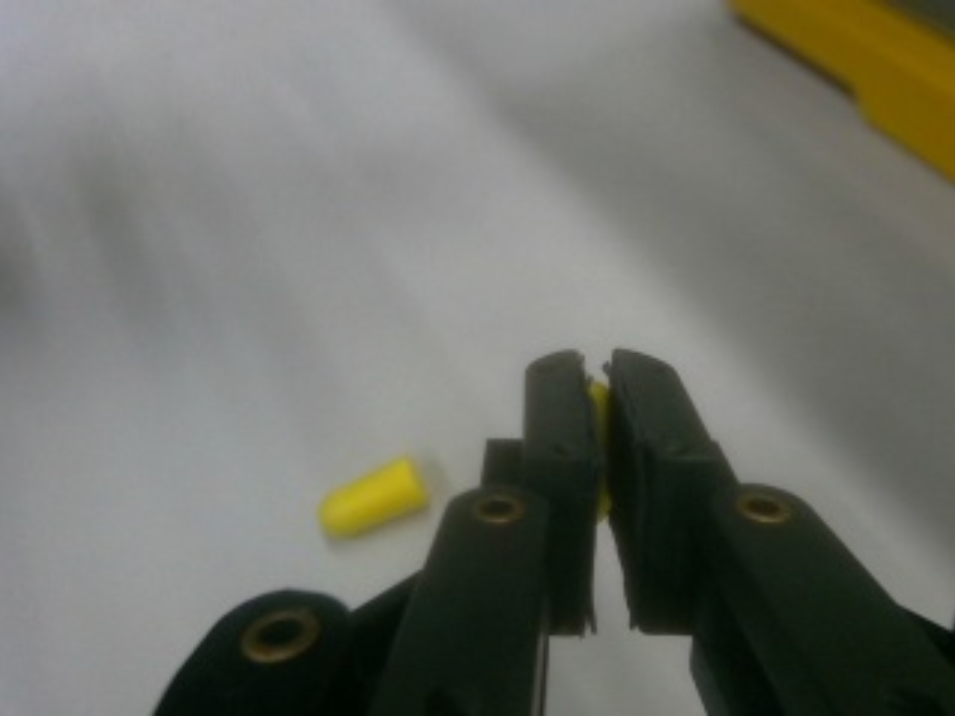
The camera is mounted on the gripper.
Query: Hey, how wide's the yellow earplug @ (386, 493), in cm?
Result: 1.1 cm.
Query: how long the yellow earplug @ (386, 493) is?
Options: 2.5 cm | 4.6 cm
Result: 2.5 cm
